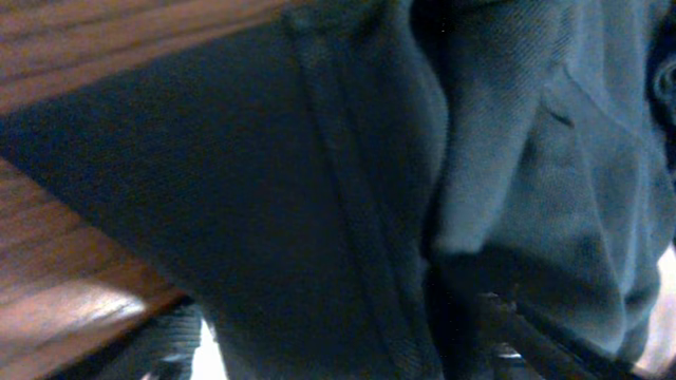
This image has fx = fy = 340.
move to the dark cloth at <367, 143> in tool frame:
Right by 0.8 centimetres, up by 4.3 centimetres, forward by 1.9 centimetres
